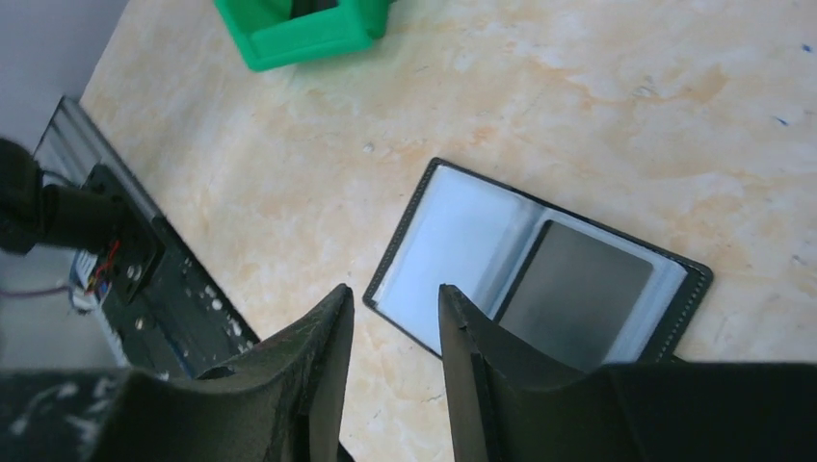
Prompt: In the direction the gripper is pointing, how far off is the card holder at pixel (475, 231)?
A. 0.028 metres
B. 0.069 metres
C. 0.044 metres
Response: B. 0.069 metres

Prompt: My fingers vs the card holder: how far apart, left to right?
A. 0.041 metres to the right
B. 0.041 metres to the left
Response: A. 0.041 metres to the right

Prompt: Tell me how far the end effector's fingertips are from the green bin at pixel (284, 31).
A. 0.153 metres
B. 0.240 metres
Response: B. 0.240 metres

